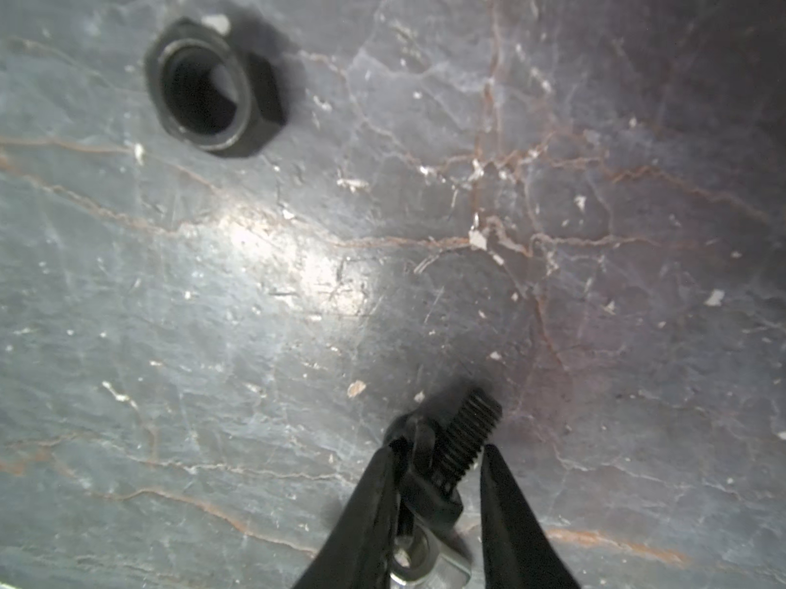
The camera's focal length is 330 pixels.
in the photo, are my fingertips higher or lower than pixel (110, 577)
higher

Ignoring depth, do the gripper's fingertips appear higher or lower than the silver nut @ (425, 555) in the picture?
higher

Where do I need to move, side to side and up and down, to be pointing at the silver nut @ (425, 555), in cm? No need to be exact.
left by 1 cm; down by 3 cm

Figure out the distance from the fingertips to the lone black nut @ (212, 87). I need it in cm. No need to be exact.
11 cm

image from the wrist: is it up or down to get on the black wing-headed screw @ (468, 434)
up

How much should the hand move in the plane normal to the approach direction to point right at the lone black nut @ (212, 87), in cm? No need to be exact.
left by 5 cm; up by 9 cm

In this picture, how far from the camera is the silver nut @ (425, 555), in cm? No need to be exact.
11 cm

